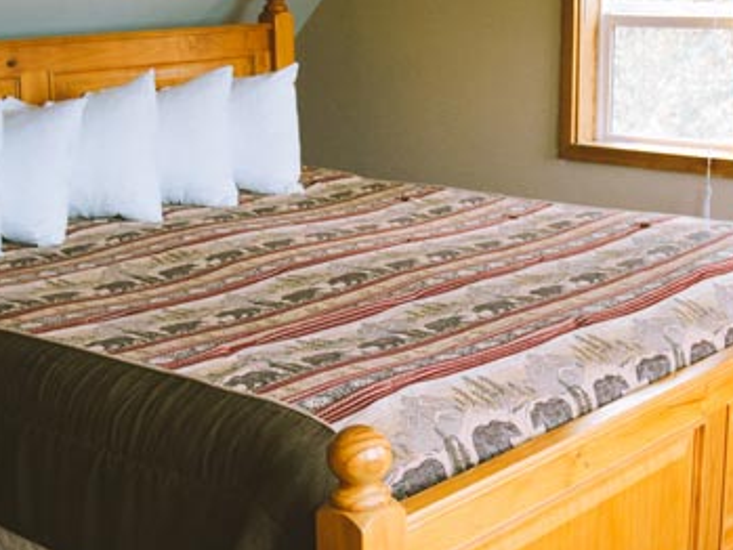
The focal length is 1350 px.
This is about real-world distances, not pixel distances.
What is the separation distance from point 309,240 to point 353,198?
24.2 inches

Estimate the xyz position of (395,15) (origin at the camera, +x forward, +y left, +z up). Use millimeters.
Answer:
(4609, -99, 883)

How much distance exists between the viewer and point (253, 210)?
371 centimetres

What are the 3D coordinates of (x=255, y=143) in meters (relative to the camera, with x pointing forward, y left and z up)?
(3.92, 0.32, 0.38)

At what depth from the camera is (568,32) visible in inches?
163

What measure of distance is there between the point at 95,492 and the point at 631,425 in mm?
882

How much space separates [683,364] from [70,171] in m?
1.74

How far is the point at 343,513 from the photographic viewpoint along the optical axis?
5.65 ft

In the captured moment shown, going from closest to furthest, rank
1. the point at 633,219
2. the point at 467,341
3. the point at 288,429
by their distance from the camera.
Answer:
the point at 288,429
the point at 467,341
the point at 633,219

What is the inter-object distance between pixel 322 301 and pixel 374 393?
625 millimetres

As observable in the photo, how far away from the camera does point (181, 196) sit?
376cm

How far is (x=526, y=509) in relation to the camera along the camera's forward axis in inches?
79.8

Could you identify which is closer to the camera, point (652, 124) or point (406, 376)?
point (406, 376)

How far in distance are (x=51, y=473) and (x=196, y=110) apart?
172cm

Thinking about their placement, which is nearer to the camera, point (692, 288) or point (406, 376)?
point (406, 376)

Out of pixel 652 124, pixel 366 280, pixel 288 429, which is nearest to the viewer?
pixel 288 429

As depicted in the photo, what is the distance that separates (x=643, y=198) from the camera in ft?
13.5

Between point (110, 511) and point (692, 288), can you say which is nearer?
point (110, 511)

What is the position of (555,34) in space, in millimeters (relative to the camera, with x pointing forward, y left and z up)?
(4199, -584, 743)

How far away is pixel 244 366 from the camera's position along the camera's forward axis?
2.26 metres

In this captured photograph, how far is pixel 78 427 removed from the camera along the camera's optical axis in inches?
88.1

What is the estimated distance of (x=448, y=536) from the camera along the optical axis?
189cm

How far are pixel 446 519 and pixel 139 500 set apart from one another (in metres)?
0.53
